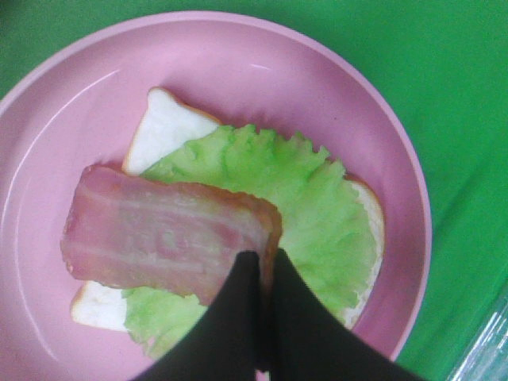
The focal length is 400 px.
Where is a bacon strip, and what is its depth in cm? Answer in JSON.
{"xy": [136, 232], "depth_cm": 14.8}
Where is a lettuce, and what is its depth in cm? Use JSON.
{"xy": [329, 242], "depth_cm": 18.1}
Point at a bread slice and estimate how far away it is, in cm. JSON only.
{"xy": [170, 123], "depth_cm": 16.6}
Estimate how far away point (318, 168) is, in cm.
17.5
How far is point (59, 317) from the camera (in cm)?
18.4
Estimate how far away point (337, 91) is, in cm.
18.0
